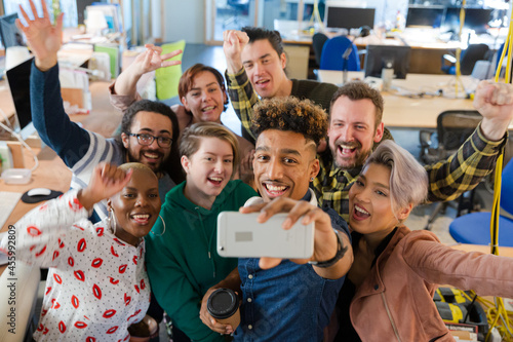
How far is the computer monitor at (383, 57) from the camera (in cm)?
356.6
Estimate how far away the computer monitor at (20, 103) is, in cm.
161.0
